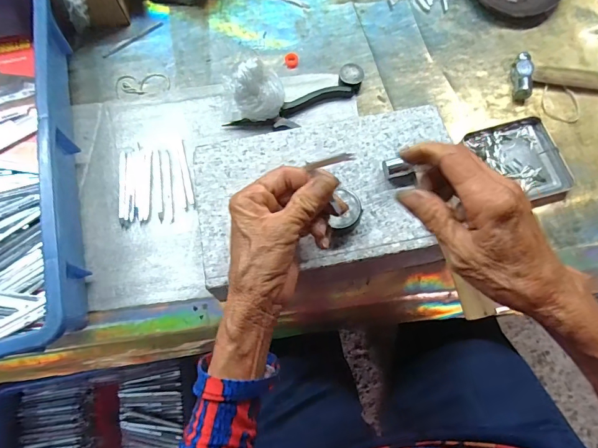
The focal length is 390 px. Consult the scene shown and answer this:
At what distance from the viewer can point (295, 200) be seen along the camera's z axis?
27.4 centimetres

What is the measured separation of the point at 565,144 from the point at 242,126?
380mm

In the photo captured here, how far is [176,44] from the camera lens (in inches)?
20.37

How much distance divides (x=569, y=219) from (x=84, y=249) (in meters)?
0.529

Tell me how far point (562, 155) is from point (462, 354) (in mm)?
258

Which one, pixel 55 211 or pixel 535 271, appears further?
pixel 55 211

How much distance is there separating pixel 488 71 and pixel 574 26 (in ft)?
0.470

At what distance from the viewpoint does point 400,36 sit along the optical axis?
0.519 metres

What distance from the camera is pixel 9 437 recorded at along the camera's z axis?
56.4 cm

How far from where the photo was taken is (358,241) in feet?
1.107

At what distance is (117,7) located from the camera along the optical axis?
0.522 m

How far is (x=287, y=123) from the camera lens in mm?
462

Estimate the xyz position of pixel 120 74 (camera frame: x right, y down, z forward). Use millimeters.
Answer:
(-235, -197, 509)

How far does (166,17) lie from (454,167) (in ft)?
1.592

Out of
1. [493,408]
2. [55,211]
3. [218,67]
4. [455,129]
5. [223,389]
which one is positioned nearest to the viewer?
[223,389]

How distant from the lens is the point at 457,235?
0.239m

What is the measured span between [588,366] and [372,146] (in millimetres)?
235

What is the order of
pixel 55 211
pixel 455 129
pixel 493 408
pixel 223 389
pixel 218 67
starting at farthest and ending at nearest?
pixel 218 67, pixel 455 129, pixel 493 408, pixel 55 211, pixel 223 389

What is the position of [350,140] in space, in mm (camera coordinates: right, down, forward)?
(49, -81, 373)

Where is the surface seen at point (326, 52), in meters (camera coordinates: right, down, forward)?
(0.036, -0.229, 0.515)

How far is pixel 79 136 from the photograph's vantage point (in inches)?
18.61

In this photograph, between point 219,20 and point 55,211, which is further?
point 219,20

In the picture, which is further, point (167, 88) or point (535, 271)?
point (167, 88)
